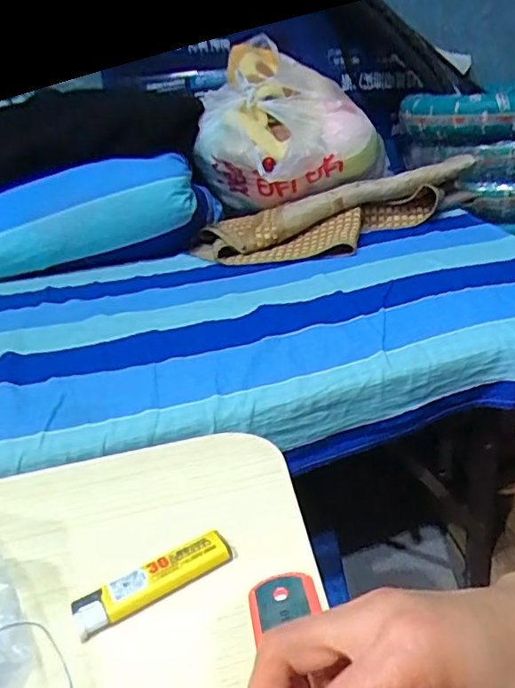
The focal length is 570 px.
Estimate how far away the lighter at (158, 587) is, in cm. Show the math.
Edges: (75, 623), (226, 541)
Actual size ~ 9.2 cm
Size in pixels = sqrt((226 - 75)**2 + (623 - 541)**2) = 172 px
Depth = focal length * actual size / size in pixels = 570 * 9.2 / 172 = 30.5 cm
